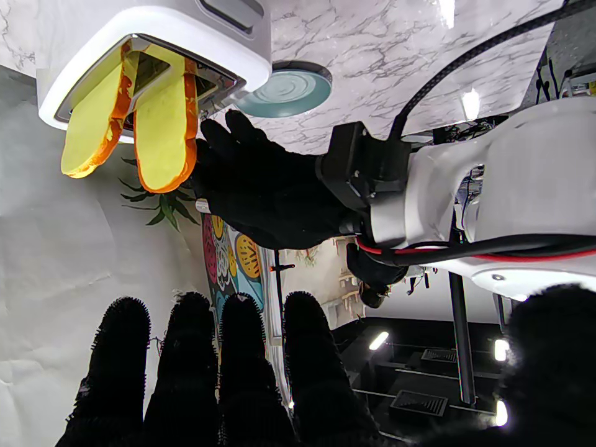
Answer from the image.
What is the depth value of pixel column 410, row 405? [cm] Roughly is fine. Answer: 440 cm.
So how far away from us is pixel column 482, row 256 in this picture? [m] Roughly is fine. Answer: 0.19 m.
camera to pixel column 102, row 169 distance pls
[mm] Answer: 899 mm.
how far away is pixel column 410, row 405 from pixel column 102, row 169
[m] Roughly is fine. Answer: 4.67 m.
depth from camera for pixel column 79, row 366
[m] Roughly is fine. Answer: 0.68 m.
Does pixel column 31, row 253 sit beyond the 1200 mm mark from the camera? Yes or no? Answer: No.
